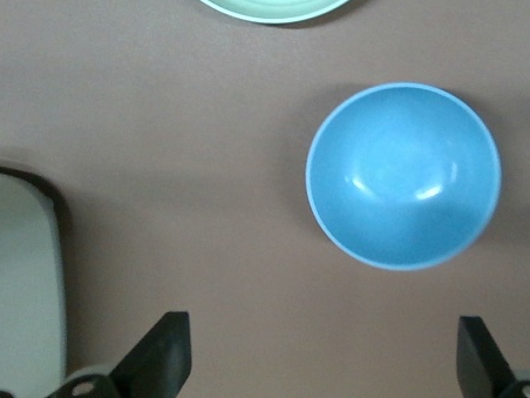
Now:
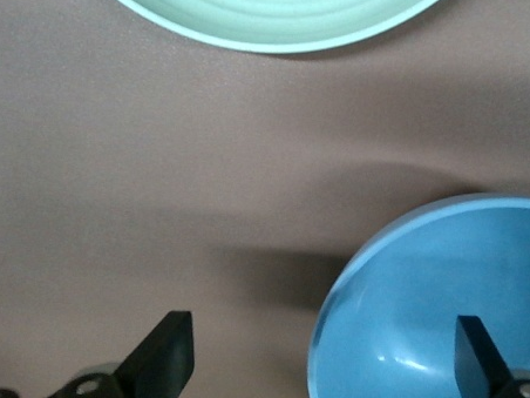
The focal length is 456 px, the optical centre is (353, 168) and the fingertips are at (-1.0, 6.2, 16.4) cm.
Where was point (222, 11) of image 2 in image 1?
[254, 4]
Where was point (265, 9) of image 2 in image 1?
[277, 2]
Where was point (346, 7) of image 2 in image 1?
out of view
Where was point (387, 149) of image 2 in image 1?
[345, 74]
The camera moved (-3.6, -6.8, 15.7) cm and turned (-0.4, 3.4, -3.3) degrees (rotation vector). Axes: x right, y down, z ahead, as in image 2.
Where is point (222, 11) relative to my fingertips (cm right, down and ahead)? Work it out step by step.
Match in image 1: (254, 4)
Lens distortion: small
With the camera's turn undone = (254, 4) rotated by (0.4, -3.4, 3.3) degrees = (235, -8)
Shift in y = -8 - 11 = -19 px
Pixels from centre = -8 - 168 = -176 px
Depth = (focal length · move down - pixels from centre · move ahead) / shift = (456 · (-6.8) - (-176) · 15.7) / (-19) = (-3100.8 - (-2763.2)) / (-19) = -337.6 / (-19) = 17.8 cm
Right of the camera = (x - centre x) · depth / focal length = (222 - 353) · 17.8 / 456 = -5.1 cm
Down from the camera = (y - centre y) · depth / focal length = (11 - 168) · 17.8 / 456 = -6.1 cm
From the fingertips = (right, down, depth) - fingertips = (-5.1, -6.1, 17.8) - (-1.0, 6.2, 16.4) = (-4.1, -12.3, 1.4) cm
If I closed now, would that point be between the fingertips? no
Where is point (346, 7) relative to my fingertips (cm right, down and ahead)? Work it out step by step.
Match in image 1: out of view, so can't triangulate
Depth ≈ 17.6 cm
Right of the camera = (x - centre x) · depth / focal length = (346 - 353) · 17.6 / 456 = -0.3 cm
Down from the camera = (y - centre y) · depth / focal length = (7 - 168) · 17.6 / 456 = -6.2 cm
From the fingertips = (right, down, depth) - fingertips = (-0.3, -6.2, 17.6) - (-1.0, 6.2, 16.4) = (0.7, -12.4, 1.2) cm
If I closed now, would that point be between the fingertips? no
